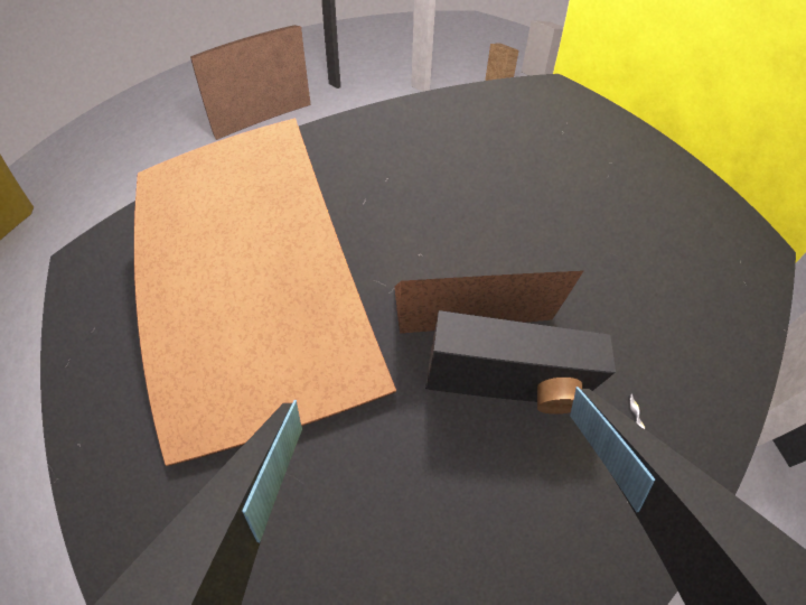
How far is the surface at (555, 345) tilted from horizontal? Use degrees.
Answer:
0 deg
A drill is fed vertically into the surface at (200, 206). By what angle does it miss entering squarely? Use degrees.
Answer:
14 deg
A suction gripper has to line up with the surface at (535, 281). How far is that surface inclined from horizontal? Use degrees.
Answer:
90 deg
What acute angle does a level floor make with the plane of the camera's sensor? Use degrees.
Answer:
34 deg
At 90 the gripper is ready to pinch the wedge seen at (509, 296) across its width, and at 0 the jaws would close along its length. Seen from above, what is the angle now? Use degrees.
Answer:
4 deg
